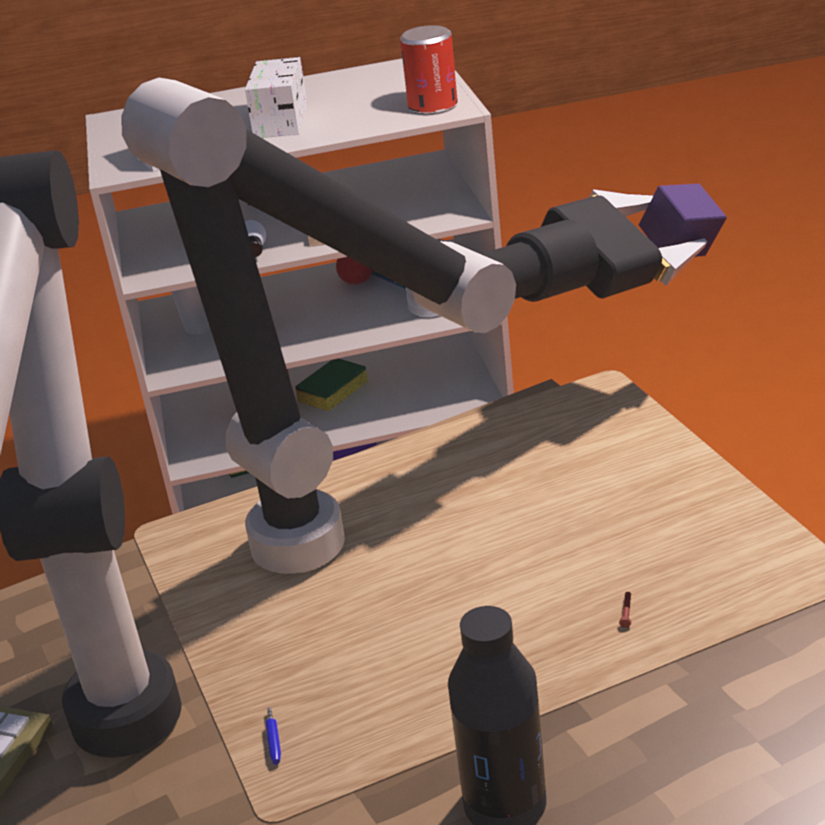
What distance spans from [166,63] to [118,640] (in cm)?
333.0

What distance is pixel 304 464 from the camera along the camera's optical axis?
1.031 meters

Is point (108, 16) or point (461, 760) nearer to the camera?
point (461, 760)

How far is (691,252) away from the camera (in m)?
1.221

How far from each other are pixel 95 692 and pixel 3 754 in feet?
0.253

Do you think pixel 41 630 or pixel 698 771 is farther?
pixel 41 630

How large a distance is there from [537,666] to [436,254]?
318 millimetres

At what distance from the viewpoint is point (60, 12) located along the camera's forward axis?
12.607 ft

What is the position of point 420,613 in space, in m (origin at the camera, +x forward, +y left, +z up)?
(1.019, -0.006, -0.149)

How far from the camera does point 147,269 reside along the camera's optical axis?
205.3 cm

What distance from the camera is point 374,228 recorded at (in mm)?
998

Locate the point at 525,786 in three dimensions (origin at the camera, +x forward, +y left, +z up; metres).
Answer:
(0.823, -0.068, -0.224)

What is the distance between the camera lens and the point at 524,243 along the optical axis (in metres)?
1.133

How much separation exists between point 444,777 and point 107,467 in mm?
292

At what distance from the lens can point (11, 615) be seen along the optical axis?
107.2 cm

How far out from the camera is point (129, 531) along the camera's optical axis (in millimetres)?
2653

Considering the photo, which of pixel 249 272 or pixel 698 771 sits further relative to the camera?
pixel 249 272
